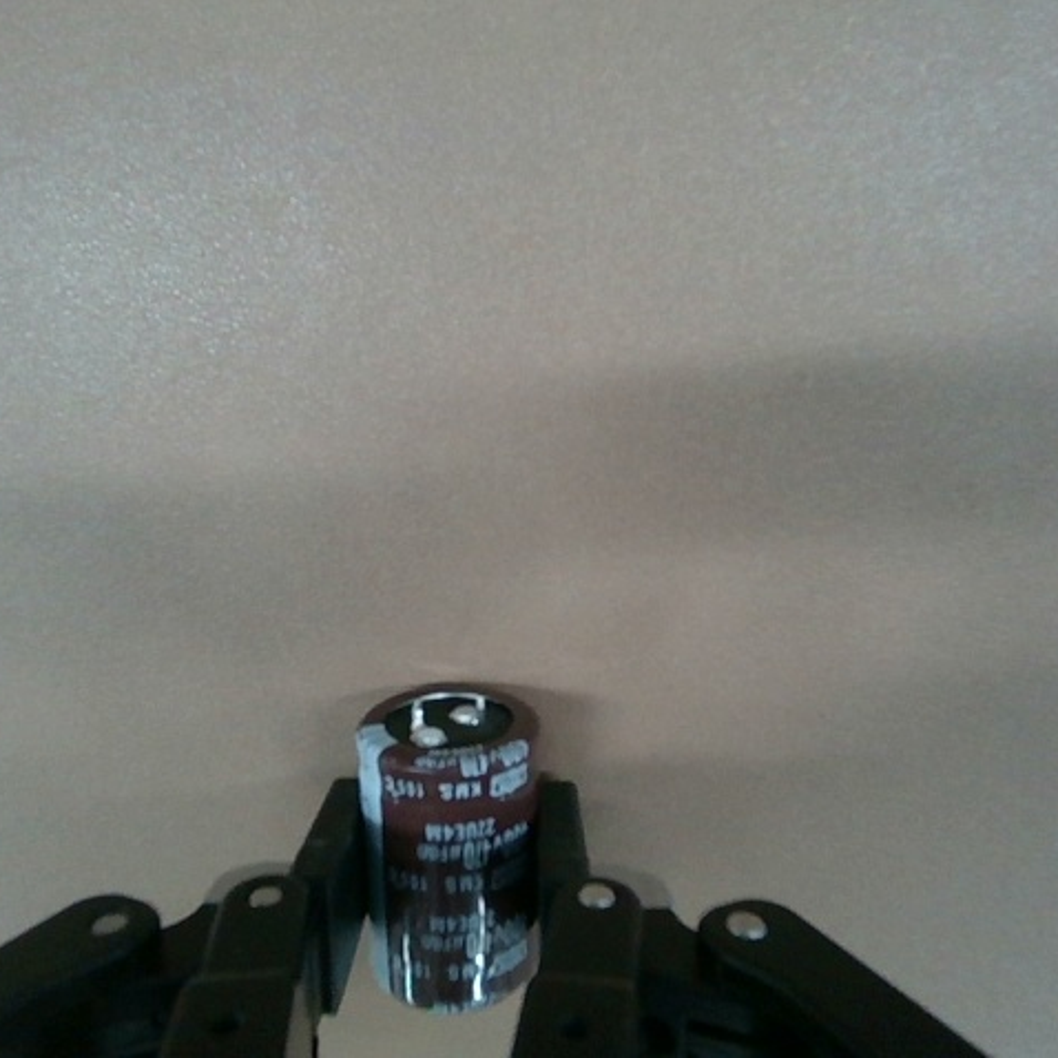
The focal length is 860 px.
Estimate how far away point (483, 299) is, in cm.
14.3
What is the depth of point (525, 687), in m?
0.157
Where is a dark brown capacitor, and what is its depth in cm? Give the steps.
Position in the image: (448, 828)
Edges: (444, 684), (458, 1009)
Size in the image = sqrt((458 - 444)^2 + (1009 - 684)^2) = 325 px
Real size ≈ 5.2 cm
Depth = focal length * real size / size in the image = 860 * 5.2 / 325 = 13.8 cm
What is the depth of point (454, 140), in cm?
13.7
